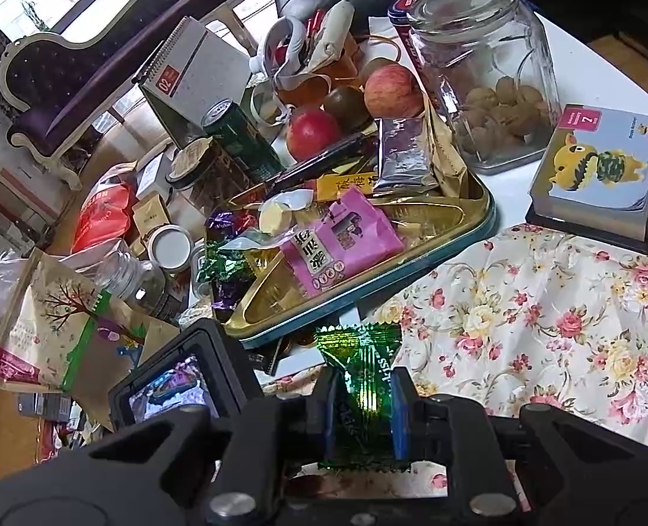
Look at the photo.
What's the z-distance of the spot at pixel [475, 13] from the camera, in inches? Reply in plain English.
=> In this image, the depth of the spot at pixel [475, 13] is roughly 12.4 in.
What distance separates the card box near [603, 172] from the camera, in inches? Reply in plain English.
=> The distance between the lens and the card box near [603, 172] is 12.8 in.
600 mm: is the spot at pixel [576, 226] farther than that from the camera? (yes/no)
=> No.
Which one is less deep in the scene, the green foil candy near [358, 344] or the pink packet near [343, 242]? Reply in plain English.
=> Of the green foil candy near [358, 344] and the pink packet near [343, 242], the lower depth value goes to the green foil candy.
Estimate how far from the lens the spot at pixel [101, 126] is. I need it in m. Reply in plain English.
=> The spot at pixel [101, 126] sits 2.557 m from the camera.
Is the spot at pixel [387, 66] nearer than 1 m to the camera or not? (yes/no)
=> Yes.
